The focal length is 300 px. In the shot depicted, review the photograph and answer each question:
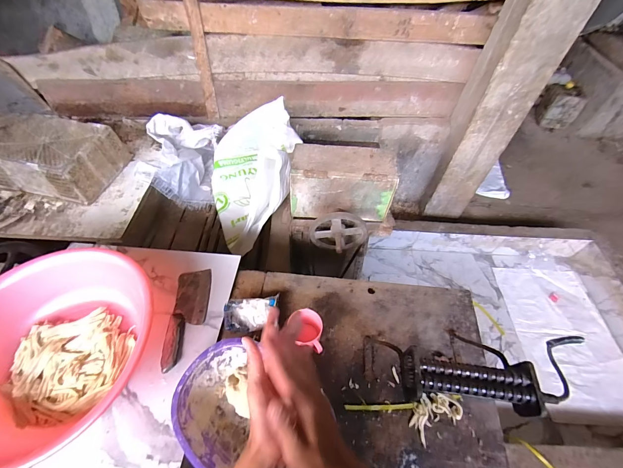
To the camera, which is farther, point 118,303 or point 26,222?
point 26,222

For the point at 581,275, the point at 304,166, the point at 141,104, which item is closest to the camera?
the point at 304,166

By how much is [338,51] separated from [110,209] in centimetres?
125.1

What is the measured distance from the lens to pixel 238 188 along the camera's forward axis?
1290mm

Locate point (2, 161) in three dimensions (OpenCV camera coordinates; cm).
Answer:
(-119.6, -27.9, 115.2)

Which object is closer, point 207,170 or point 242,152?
point 242,152

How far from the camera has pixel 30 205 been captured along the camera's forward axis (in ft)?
3.988

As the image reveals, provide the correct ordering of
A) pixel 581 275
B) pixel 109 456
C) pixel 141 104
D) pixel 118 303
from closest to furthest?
pixel 109 456, pixel 118 303, pixel 141 104, pixel 581 275

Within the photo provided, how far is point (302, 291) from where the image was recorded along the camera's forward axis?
0.765 meters

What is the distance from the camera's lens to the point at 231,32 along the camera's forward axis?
137.2 cm

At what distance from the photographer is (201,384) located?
603 mm

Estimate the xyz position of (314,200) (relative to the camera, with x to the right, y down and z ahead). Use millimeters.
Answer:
(10, -121, 1061)

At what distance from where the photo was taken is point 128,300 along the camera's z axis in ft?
2.363

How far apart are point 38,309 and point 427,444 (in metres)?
0.880

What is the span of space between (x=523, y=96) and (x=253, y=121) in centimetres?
125.9

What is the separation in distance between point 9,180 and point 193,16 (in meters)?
1.031

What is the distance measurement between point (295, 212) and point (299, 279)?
38.2 centimetres

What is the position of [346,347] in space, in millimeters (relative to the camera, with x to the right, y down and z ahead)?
(81, 259, 679)

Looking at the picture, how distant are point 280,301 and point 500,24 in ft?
4.915

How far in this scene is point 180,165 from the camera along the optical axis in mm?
1411

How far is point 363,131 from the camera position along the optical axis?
66.57 inches

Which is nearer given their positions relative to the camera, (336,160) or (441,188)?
(336,160)

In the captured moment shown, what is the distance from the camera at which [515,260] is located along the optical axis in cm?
181.9
